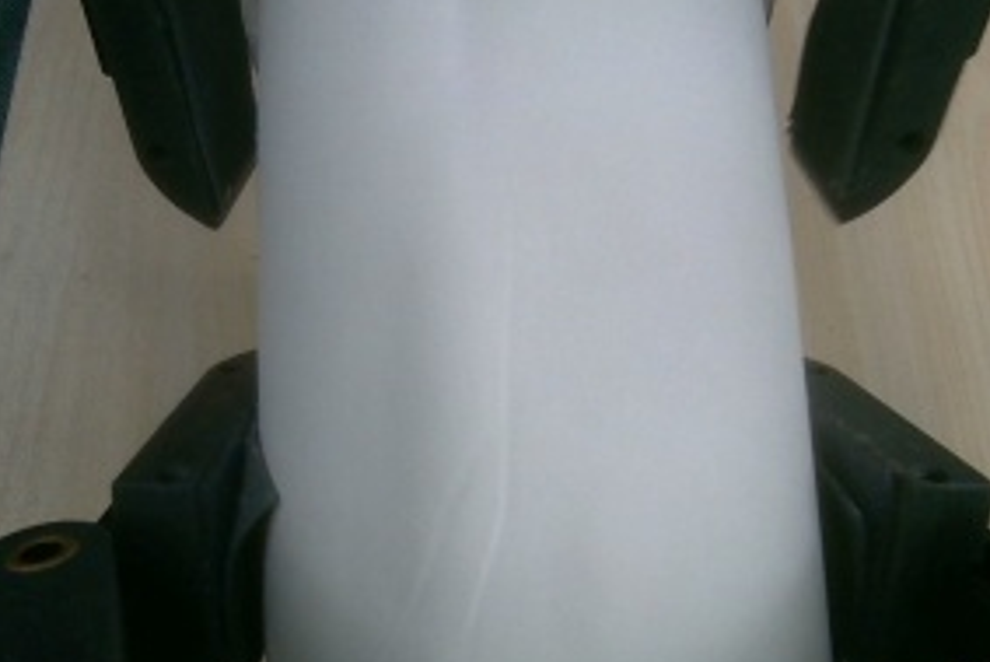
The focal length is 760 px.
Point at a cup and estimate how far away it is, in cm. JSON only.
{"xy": [529, 362], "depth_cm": 6.4}
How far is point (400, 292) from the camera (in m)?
0.066
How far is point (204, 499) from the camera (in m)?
0.064
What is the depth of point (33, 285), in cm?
14.9
